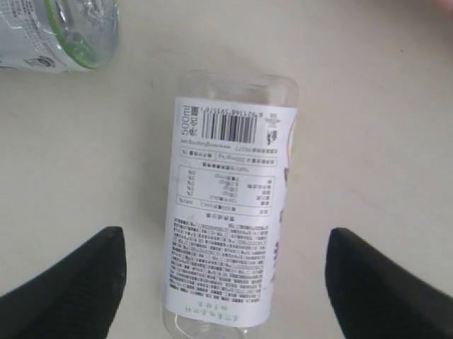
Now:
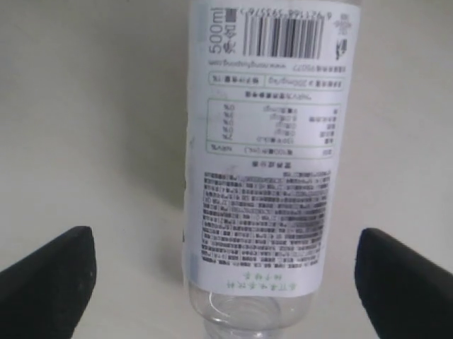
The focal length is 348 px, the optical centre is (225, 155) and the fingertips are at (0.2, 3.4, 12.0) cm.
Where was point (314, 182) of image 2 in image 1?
[252, 234]
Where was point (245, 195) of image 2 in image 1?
[200, 238]
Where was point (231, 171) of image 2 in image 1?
[192, 219]
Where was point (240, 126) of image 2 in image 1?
[198, 186]
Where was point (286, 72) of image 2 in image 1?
[230, 151]
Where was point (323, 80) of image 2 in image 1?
[258, 158]
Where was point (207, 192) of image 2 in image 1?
[175, 233]
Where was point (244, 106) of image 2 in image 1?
[201, 173]
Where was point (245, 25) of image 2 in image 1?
[203, 118]
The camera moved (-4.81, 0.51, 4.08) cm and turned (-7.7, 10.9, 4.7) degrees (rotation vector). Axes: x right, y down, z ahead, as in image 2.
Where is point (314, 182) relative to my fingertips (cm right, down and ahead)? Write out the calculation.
Same point in image 1: (252, 234)
Lens distortion: small
Without the rotation = (252, 234) rotated by (7.7, -10.9, -4.7) degrees = (190, 186)
Disparity in x = 190 - 314 = -124 px
Pixels from centre = 190 - 225 = -35 px
Depth = (focal length * move right - pixels from centre * move ahead) / disparity = (348 * (-4.81) - (-35) * 4.08) / (-124) = (-1673.88 - (-142.8)) / (-124) = -1531.08 / (-124) = 12.3 cm
Right of the camera = (x - centre x) * depth / focal length = (314 - 225) * 12.3 / 348 = 3.1 cm
Down from the camera = (y - centre y) * depth / focal length = (182 - 155) * 12.3 / 348 = 1.0 cm
From the fingertips = (right, down, depth) - fingertips = (3.1, 1.0, 12.3) - (0.2, 3.4, 12.0) = (2.9, -2.4, 0.3) cm
Is that point where the fingertips would close? no
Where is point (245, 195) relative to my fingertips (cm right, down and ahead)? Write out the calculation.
Same point in image 1: (200, 238)
Lens distortion: small
Without the rotation = (200, 238) rotated by (7.7, -10.9, -4.7) degrees = (138, 196)
Disparity in x = 138 - 245 = -107 px
Pixels from centre = 138 - 225 = -87 px
Depth = (focal length * move right - pixels from centre * move ahead) / disparity = (348 * (-4.81) - (-87) * 4.08) / (-107) = (-1673.88 - (-354.96)) / (-107) = -1318.92 / (-107) = 12.3 cm
Right of the camera = (x - centre x) * depth / focal length = (245 - 225) * 12.3 / 348 = 0.7 cm
Down from the camera = (y - centre y) * depth / focal length = (195 - 155) * 12.3 / 348 = 1.4 cm
From the fingertips = (right, down, depth) - fingertips = (0.7, 1.4, 12.3) - (0.2, 3.4, 12.0) = (0.5, -2.0, 0.3) cm
Is that point where the fingertips would close? maybe
